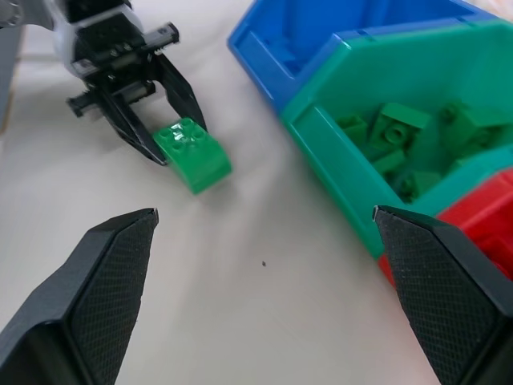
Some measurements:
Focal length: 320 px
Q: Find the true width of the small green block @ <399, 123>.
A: 0.030 m
